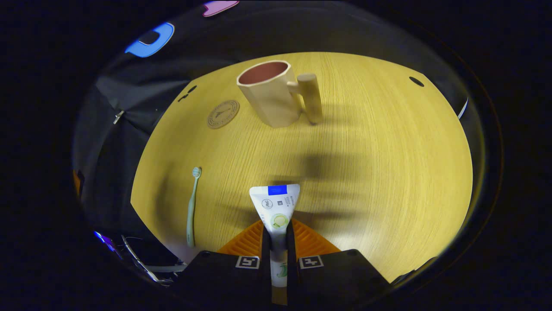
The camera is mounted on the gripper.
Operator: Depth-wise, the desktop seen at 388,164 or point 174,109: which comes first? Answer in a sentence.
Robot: The desktop seen at 388,164 is the nearer one.
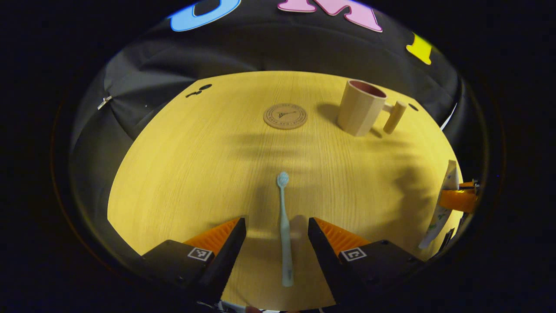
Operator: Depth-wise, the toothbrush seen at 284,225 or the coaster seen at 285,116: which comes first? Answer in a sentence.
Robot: The toothbrush is the nearer one.
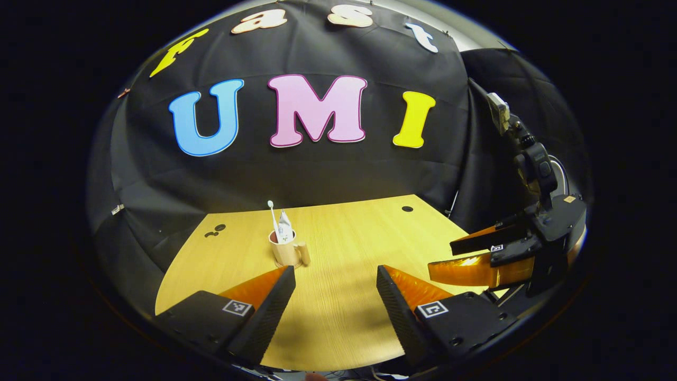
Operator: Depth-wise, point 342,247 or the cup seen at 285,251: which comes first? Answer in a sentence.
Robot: The cup seen at 285,251 is the nearer one.
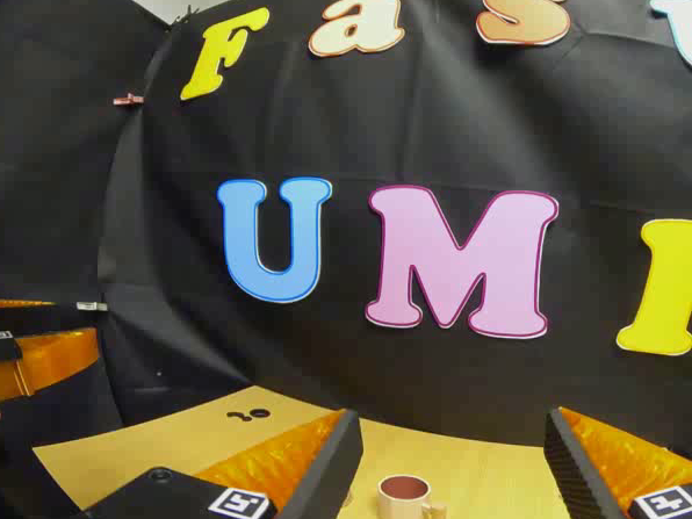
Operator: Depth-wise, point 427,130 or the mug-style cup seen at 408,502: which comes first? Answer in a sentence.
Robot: The mug-style cup seen at 408,502 is the nearer one.
